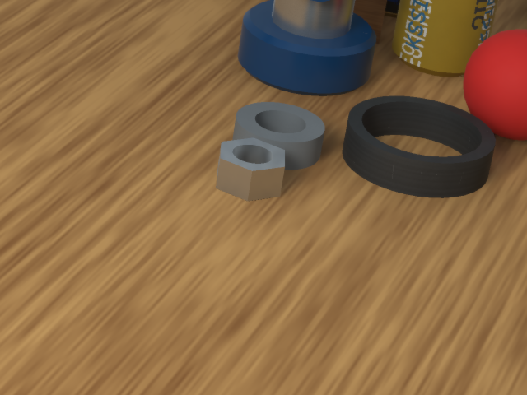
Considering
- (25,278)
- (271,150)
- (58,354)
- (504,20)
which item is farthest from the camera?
(504,20)

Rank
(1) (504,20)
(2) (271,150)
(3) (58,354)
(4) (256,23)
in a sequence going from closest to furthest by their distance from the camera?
(3) (58,354)
(2) (271,150)
(4) (256,23)
(1) (504,20)

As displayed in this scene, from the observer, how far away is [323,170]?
44.38 inches

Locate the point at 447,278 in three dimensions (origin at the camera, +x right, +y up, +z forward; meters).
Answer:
(0.103, -0.046, 1.030)

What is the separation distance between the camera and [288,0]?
1215 millimetres

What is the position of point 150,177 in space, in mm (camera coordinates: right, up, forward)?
(-67, 12, 1087)

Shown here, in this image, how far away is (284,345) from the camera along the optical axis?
945mm

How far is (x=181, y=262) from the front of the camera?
100.4 cm

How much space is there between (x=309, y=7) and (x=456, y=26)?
11.3 cm

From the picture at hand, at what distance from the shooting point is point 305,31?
121.8 centimetres

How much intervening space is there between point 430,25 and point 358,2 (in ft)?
0.221

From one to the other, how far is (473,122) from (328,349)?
0.270 meters

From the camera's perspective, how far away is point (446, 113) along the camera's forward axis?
1176mm

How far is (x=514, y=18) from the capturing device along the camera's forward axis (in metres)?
1.402

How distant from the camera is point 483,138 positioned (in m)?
1.144

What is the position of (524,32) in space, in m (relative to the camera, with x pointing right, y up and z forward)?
(0.169, 0.107, 1.188)

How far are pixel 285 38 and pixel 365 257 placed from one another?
0.228 metres

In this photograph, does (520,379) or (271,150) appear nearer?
(520,379)

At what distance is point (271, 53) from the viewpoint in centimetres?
121.3

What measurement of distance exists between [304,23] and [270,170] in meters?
0.174

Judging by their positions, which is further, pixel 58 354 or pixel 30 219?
pixel 30 219

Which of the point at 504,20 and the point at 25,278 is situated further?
the point at 504,20
